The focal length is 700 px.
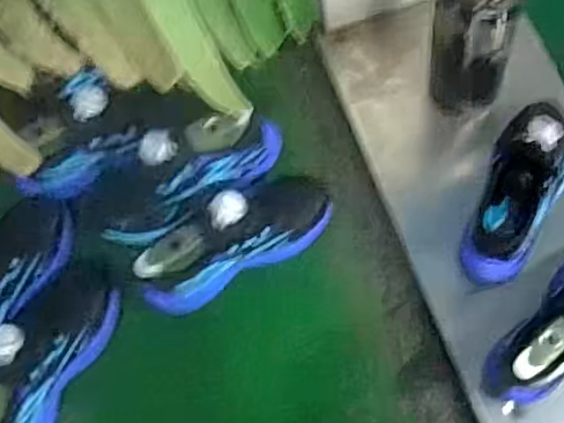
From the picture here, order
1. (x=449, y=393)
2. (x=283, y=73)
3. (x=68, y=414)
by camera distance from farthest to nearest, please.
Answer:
(x=283, y=73) → (x=68, y=414) → (x=449, y=393)

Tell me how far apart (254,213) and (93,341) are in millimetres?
209

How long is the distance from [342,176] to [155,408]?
1.037ft

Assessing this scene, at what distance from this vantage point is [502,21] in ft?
2.08

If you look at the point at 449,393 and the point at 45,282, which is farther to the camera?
the point at 45,282

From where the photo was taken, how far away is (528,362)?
0.59 metres

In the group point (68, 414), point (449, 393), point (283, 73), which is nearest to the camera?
point (449, 393)

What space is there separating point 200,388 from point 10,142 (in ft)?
1.02

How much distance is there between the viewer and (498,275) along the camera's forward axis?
2.196 feet

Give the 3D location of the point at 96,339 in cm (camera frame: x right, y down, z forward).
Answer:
(-18.2, 13.0, 74.4)

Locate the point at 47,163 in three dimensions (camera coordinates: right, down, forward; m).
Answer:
(-0.234, -0.048, 0.772)

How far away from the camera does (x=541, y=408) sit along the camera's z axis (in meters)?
0.66

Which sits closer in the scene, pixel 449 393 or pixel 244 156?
pixel 449 393

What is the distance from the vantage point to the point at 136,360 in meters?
0.77

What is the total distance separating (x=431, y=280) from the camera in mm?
739

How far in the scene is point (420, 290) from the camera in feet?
2.39

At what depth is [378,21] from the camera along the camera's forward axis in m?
0.85

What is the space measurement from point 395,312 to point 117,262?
0.954 feet

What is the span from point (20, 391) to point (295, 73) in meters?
0.45

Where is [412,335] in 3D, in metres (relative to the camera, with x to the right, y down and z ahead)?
(0.137, 0.130, 0.721)

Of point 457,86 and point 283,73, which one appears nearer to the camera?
point 457,86

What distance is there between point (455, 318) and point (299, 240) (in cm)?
18.3

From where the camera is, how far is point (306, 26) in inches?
31.70
